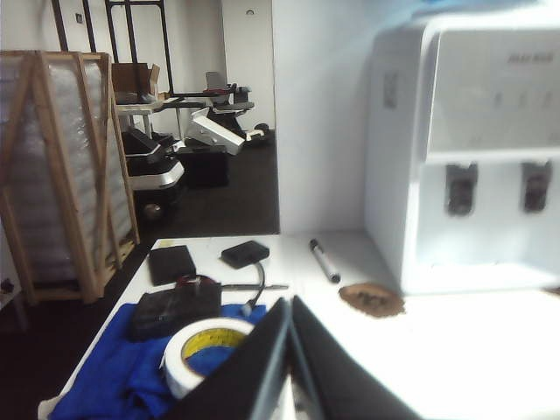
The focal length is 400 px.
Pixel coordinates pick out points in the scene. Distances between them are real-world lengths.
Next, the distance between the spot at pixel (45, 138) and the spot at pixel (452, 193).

About 1.8 meters

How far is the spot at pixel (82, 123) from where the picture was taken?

About 2.0 meters

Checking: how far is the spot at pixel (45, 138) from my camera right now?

About 1.7 meters

